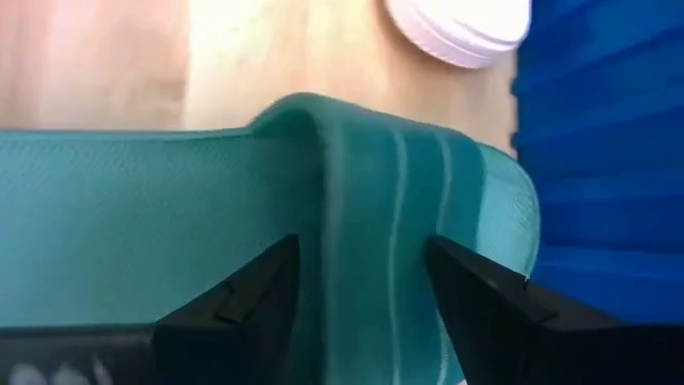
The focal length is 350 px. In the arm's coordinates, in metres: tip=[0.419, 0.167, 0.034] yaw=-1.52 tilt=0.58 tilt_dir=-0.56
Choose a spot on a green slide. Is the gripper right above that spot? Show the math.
Green slide: pixel (141, 212)
Going straight down, the gripper lands at: (373, 250)
Error right in the image: about -0.068 m
Error up in the image: about 0.011 m
Image right, in the arm's axes = (cos(yaw), sin(yaw)) = (cos(-1.52), sin(-1.52)) = (0.051, -0.999)
Image up, in the arm's axes = (-sin(yaw), cos(yaw)) = (0.999, 0.051)
Move = error right * image right + error up * image up = -0.068 * (0.051, -0.999) + 0.011 * (0.999, 0.051) = (0.008, 0.068) m
Target = tip + move = (0.419, 0.167) + (0.008, 0.068) = (0.427, 0.235) m
Distance to move = sqrt(0.008^2 + 0.068^2) = 0.068 m
Lined up (within 0.02 m)? 0.068 >= 0.02, so no
